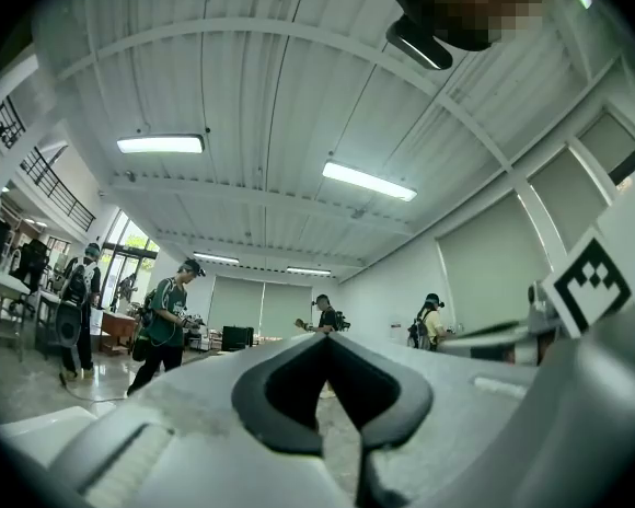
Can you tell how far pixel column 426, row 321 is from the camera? The distance from the camera to pixel column 426, row 321 is 67.1 in.
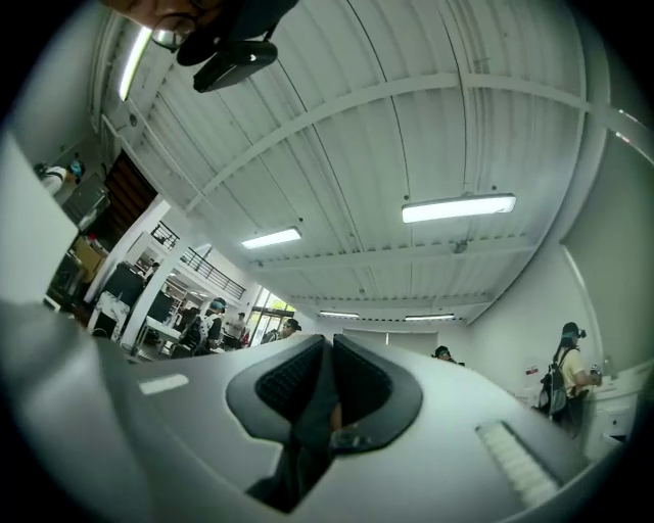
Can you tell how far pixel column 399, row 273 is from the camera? The distance from the camera to pixel column 399, row 273 is 103.7 in.
